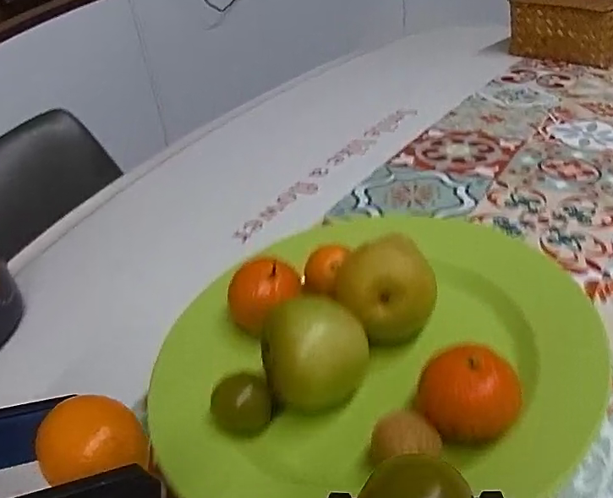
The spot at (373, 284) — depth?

around 235 millimetres

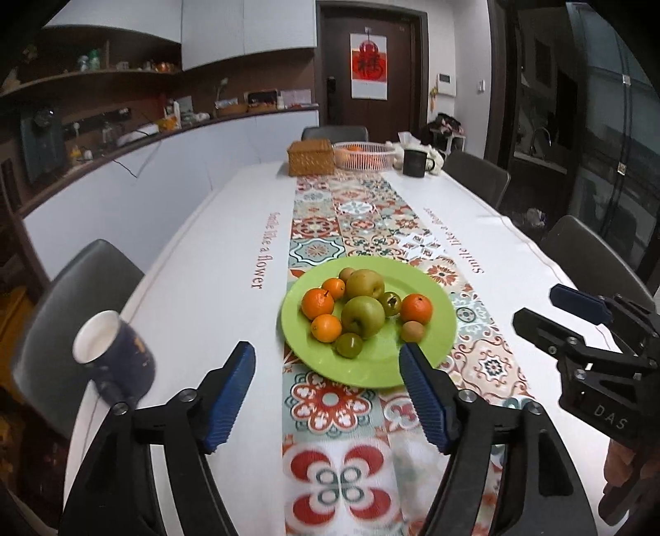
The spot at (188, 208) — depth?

around 1415 millimetres

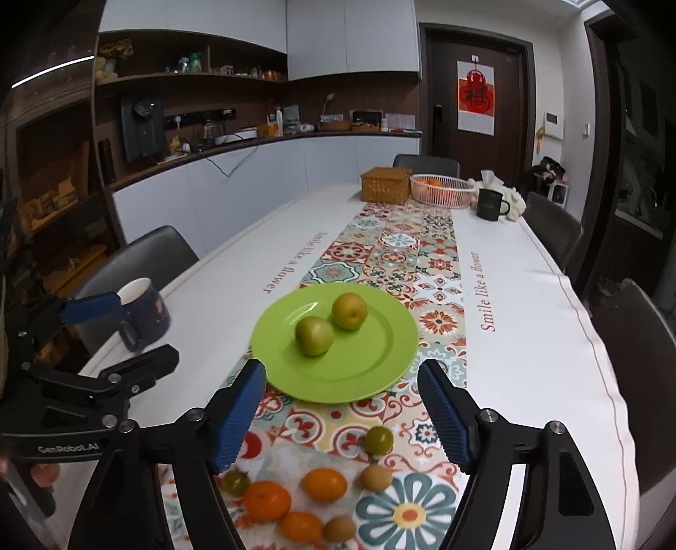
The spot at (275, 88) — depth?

around 1743 millimetres

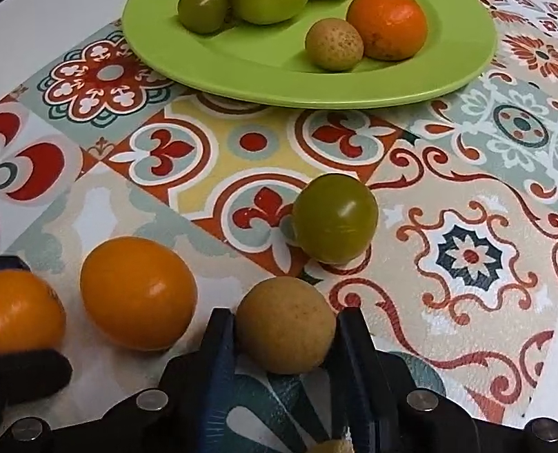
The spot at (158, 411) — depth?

around 77 millimetres

